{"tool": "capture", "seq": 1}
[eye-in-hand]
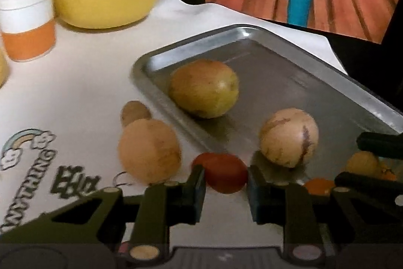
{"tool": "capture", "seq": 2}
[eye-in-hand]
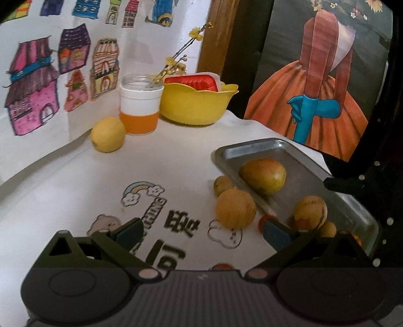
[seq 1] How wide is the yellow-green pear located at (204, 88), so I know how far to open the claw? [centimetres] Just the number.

6.3

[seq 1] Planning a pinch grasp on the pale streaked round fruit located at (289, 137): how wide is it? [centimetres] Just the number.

4.5

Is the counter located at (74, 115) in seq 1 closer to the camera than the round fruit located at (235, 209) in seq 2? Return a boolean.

false

